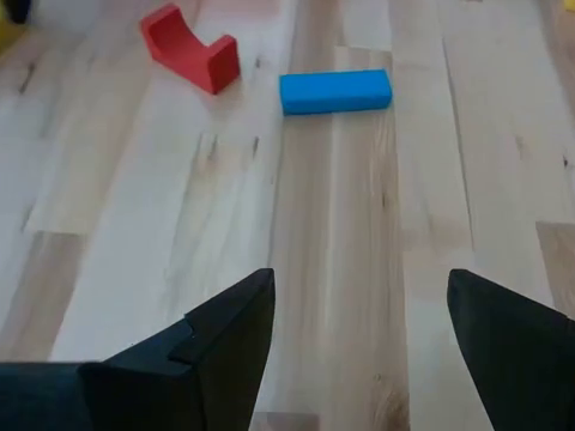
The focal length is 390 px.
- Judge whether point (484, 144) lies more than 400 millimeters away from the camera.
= No.
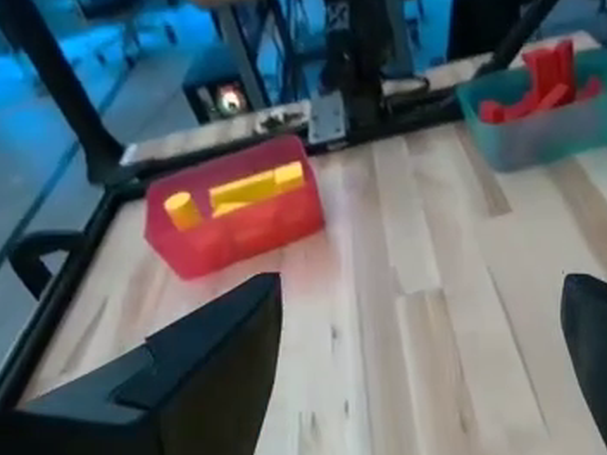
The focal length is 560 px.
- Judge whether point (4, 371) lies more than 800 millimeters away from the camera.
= No.
